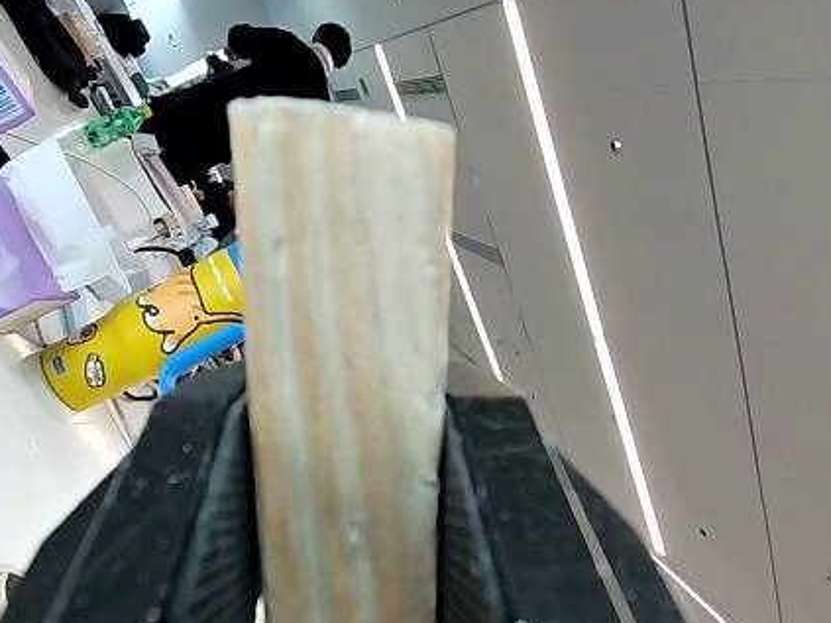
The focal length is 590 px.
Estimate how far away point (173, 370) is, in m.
0.537
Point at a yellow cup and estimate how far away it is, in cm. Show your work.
Position in the image: (120, 352)
Endpoints: (131, 297), (169, 359)
Size in pixels = sqrt((169 - 131)^2 + (359 - 297)^2) = 73 px
Physical size: about 6.5 cm
Depth = focal length * physical size / size in pixels = 590 * 6.5 / 73 = 52.5 cm
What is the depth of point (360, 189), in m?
0.069
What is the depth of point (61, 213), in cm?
47.2
